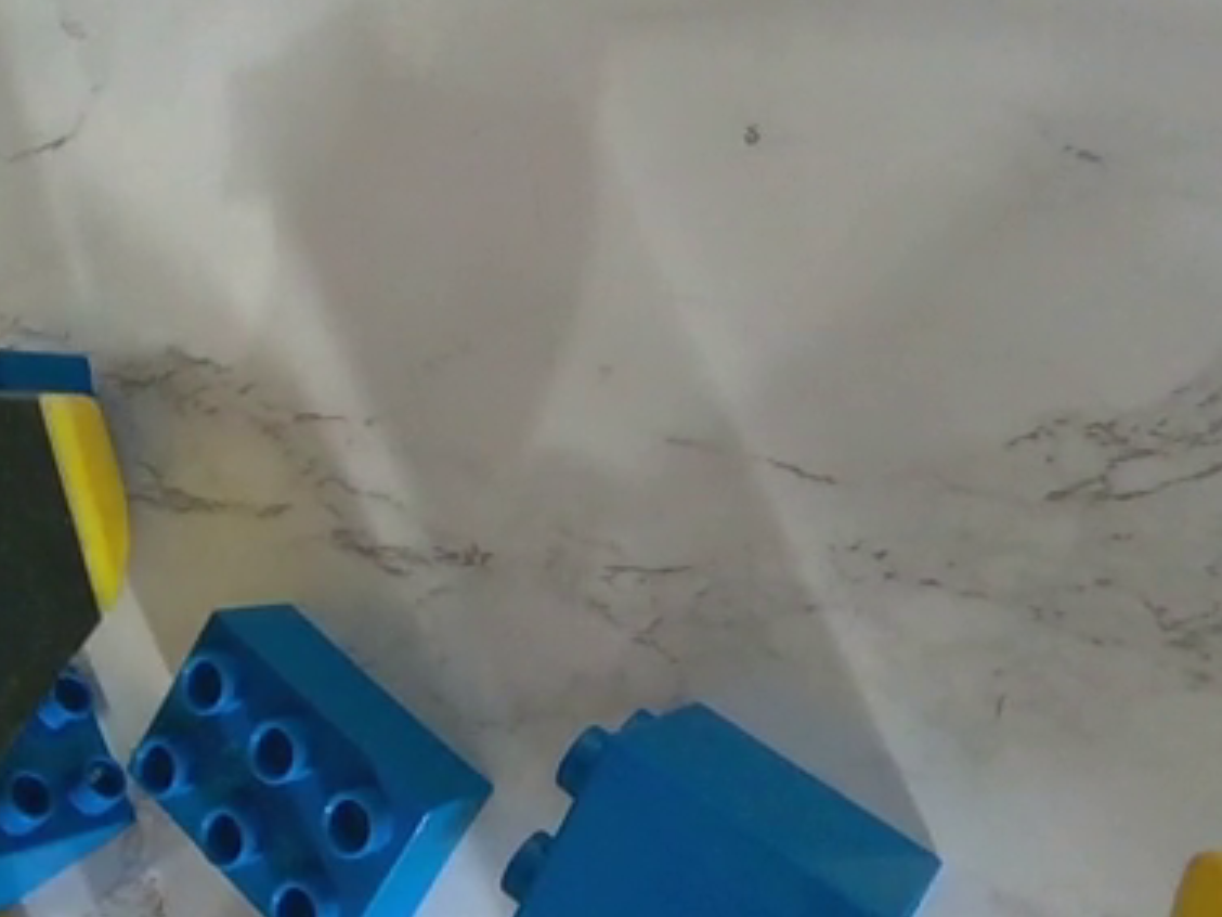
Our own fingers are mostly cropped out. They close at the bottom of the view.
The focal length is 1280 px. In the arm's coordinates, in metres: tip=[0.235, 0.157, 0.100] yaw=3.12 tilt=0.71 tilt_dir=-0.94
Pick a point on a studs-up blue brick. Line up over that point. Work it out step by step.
Studs-up blue brick: pixel (307, 788)
Going straight down, the gripper lands at: (848, 757)
Offset right in the image ≈ -0.075 m
Offset up in the image ≈ -0.007 m
Image right, in the arm's axes = (cos(yaw), sin(yaw)) = (cos(3.12), sin(3.12)) = (-1.000, 0.022)
Image up, in the arm's axes = (-sin(yaw), cos(yaw)) = (-0.022, -1.000)
Move = offset right × image right + offset up × image up = -0.075 × (-1.000, 0.022) + (-0.007) × (-0.022, -1.000) = (0.075, 0.005) m
Goal = tip + move = (0.235, 0.157) + (0.075, 0.005) = (0.310, 0.162) m
Distance to move = √(0.075² + 0.005²) = 0.075 m
Already lined up (within 0.02 m)? 0.075 ≥ 0.02, so no
